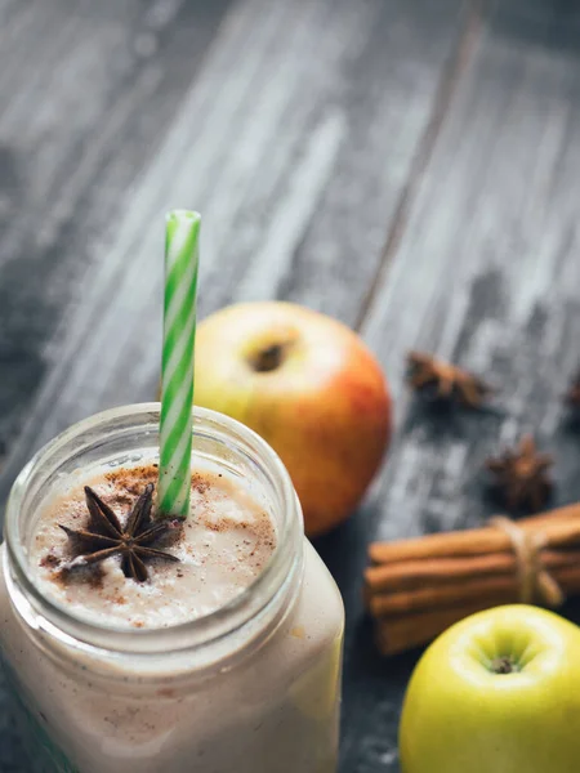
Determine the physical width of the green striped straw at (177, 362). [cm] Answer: 0.7
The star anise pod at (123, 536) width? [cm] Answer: 2.8
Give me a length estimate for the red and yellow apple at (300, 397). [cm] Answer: 7.3
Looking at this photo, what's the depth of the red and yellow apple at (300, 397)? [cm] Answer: 56.6
